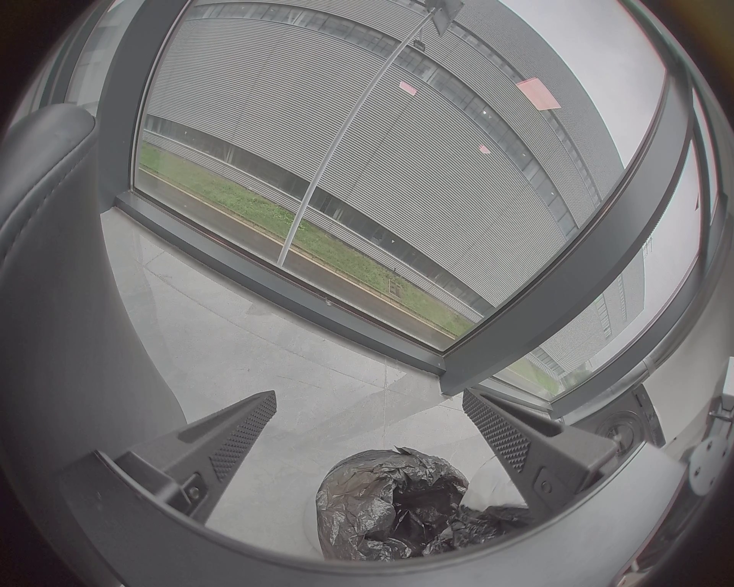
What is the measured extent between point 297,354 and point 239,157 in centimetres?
53.9

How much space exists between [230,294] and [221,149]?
1.293ft

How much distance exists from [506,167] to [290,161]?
522 mm

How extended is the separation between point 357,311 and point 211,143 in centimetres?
66.2

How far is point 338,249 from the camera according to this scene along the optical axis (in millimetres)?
540

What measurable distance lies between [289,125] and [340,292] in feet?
1.570

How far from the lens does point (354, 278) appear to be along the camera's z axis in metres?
0.593

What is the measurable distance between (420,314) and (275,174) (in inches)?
23.63

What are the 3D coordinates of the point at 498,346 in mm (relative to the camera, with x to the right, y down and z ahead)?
(434, 169, 571)

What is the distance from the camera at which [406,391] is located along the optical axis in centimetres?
60.6

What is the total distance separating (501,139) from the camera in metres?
0.330

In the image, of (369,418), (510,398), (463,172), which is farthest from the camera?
(510,398)

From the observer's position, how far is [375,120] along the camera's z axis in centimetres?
34.3

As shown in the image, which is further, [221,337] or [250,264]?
[250,264]

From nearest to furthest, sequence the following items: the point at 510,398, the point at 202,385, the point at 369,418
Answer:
1. the point at 202,385
2. the point at 369,418
3. the point at 510,398

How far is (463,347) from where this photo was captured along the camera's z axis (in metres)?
0.698

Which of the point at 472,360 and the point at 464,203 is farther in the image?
the point at 472,360

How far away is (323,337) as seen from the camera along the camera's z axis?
58.1 cm

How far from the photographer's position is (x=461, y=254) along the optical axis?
20.58 inches

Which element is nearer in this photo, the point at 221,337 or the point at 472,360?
the point at 221,337

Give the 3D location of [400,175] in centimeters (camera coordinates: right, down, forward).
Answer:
(7.9, -27.7, 41.4)

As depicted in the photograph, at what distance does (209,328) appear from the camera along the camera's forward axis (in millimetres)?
400

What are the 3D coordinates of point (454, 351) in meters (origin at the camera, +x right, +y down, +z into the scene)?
(0.347, 0.223, 0.735)
